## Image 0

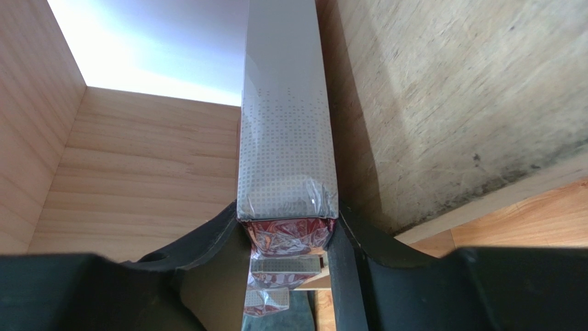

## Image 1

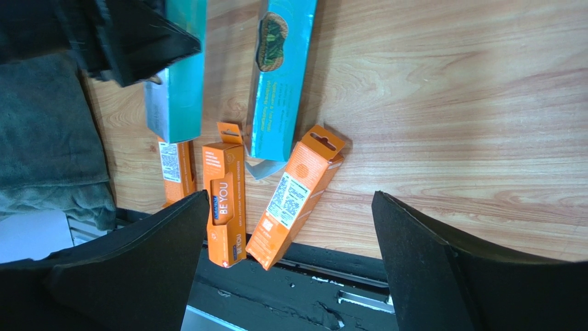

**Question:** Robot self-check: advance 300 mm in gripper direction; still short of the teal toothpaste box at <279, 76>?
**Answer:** no

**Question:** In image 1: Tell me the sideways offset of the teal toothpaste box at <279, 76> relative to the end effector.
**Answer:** left 9 mm

